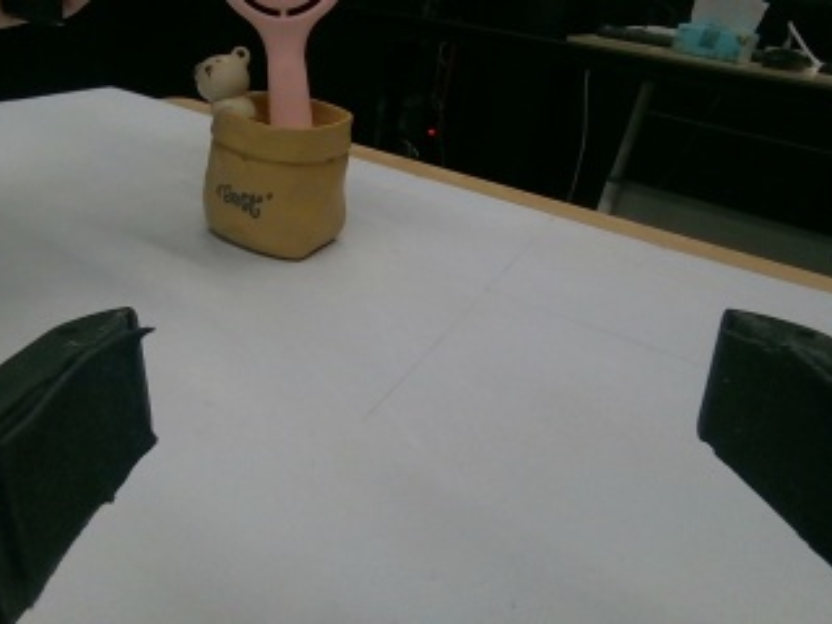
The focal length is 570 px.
### To grasp the little white bear, what opening width is needed, in cm?
about 2.7 cm

### What is the true 3D distance from the little white bear seen at (222, 76) to the holder seen at (276, 183), in cm?
about 6.0 cm

### At what distance from the camera does the holder appear, in cm?
about 29.9 cm

